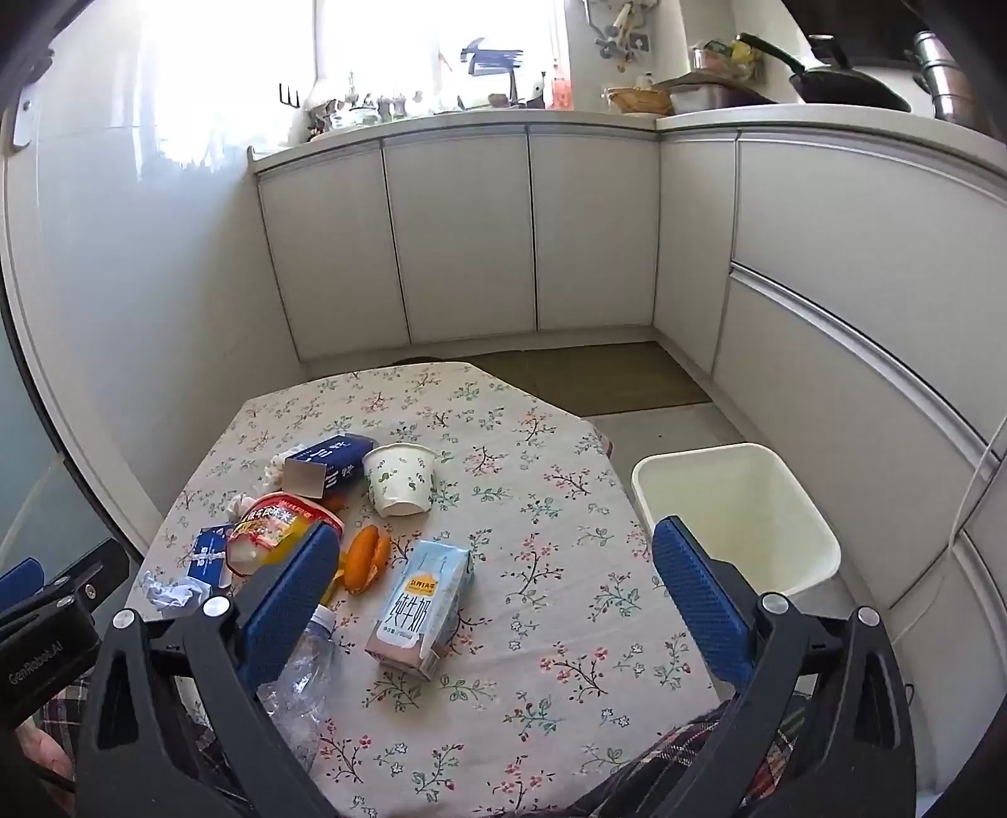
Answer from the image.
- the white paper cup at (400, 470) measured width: 7 centimetres.
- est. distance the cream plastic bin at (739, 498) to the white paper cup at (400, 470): 45 centimetres.
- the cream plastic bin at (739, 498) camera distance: 46 centimetres.
